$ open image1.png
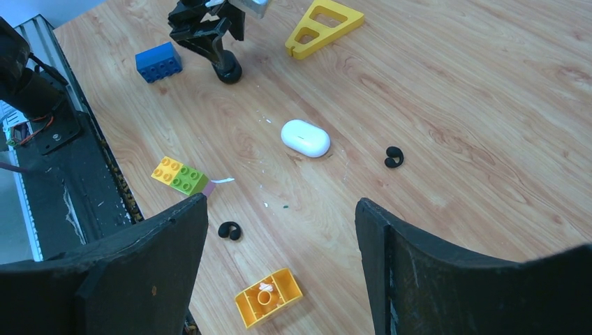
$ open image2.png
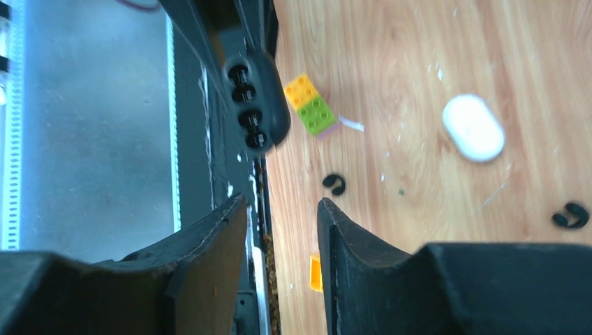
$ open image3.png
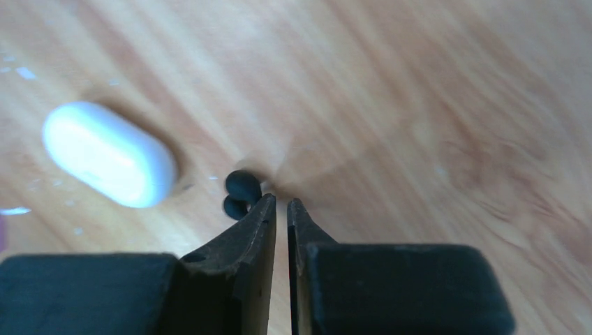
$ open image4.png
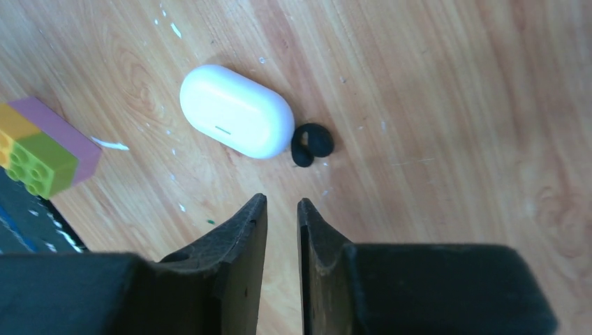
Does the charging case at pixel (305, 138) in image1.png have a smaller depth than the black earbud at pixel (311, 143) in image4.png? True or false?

false

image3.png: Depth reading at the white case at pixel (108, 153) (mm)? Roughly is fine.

137 mm

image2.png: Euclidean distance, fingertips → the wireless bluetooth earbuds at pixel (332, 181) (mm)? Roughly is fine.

196 mm

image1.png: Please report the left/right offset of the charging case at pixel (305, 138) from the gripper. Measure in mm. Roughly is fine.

right: 21 mm

